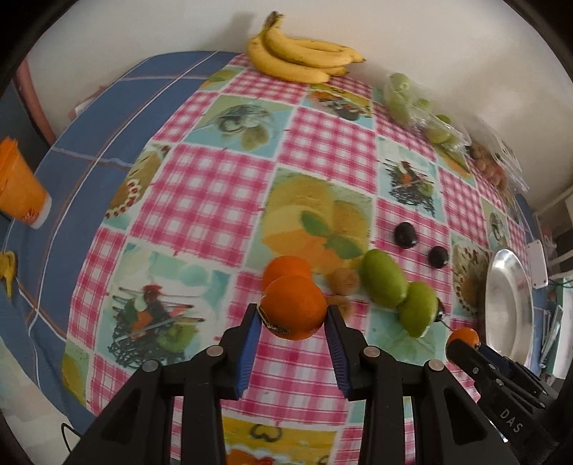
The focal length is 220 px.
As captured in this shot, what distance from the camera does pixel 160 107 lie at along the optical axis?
23.6cm

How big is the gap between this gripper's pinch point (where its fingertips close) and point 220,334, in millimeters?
71

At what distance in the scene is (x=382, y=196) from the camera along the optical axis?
0.783 ft

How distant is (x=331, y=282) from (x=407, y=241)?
0.096 meters

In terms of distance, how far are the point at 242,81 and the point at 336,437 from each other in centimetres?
48.4

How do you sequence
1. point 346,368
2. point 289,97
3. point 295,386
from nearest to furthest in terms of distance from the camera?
point 346,368, point 295,386, point 289,97

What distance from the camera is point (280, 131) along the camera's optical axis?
24.5cm

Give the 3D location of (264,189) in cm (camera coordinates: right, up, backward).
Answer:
(-2.6, 6.3, -21.3)

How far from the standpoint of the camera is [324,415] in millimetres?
150

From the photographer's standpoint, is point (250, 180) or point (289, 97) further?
point (289, 97)

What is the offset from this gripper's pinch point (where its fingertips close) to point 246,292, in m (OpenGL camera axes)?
(-0.036, 0.001, -0.047)

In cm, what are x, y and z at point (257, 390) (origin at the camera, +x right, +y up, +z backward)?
(-2.7, -11.2, -15.1)

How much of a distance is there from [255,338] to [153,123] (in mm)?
308

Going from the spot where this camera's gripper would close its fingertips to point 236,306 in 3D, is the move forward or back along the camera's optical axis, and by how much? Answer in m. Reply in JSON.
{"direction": "forward", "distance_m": 0.042}

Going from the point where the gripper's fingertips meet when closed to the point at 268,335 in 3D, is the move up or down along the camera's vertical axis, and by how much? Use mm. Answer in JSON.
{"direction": "down", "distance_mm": 33}

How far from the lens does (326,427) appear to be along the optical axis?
146mm

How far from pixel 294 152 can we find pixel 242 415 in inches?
10.62

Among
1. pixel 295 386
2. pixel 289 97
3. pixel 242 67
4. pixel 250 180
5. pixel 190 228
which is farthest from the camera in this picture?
pixel 242 67

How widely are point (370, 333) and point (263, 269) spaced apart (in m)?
0.114

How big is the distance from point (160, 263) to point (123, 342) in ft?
0.271

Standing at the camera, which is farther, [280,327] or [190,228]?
[190,228]

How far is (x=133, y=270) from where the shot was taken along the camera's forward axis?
0.537ft

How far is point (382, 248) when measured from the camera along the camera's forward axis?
21.6 centimetres

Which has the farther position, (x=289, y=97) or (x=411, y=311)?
(x=289, y=97)

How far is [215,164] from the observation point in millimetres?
213

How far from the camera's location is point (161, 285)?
0.542 feet

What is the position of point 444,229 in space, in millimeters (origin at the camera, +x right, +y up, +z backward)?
(209, 30, -244)
